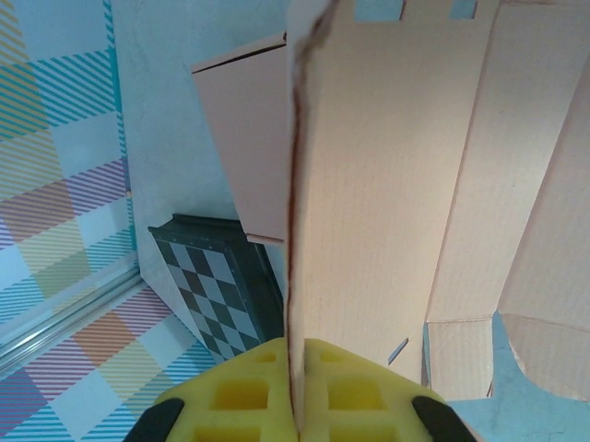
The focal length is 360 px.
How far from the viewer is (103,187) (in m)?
0.581

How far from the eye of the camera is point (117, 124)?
1.703 feet

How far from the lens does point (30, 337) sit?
674 millimetres

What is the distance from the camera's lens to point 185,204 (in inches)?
18.76

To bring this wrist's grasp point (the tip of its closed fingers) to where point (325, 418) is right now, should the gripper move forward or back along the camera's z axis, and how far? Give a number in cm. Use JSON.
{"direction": "back", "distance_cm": 3.5}

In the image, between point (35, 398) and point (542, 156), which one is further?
point (35, 398)

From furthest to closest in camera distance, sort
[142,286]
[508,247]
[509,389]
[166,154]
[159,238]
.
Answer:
[142,286]
[159,238]
[166,154]
[509,389]
[508,247]

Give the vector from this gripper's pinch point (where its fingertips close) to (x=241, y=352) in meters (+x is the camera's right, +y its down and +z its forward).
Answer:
(-0.066, 0.138, 0.387)

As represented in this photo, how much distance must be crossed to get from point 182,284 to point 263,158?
0.302 m

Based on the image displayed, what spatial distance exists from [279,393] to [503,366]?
0.268 meters

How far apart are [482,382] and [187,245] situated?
1.104ft

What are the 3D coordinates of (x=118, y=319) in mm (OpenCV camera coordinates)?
(-364, 206, 760)

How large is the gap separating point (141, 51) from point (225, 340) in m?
0.370

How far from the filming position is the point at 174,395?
6.5cm

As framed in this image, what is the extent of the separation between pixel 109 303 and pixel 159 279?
0.534 ft

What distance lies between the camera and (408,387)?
0.066m

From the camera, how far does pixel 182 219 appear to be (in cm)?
48.6

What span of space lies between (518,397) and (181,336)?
0.653 m

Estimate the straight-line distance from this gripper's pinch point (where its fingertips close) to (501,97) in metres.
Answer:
0.114

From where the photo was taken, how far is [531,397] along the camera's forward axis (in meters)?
0.263

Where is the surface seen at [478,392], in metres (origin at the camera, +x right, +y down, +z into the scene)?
(0.099, 0.089, 0.188)

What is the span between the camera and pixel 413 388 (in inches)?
2.58

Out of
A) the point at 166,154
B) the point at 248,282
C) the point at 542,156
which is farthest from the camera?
the point at 166,154

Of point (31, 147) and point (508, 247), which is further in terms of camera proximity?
point (31, 147)

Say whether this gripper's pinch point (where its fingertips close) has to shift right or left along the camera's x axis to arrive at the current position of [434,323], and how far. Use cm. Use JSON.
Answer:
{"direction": "right", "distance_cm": 7.1}

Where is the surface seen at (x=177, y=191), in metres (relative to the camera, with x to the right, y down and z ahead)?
(-0.148, -0.041, 0.474)
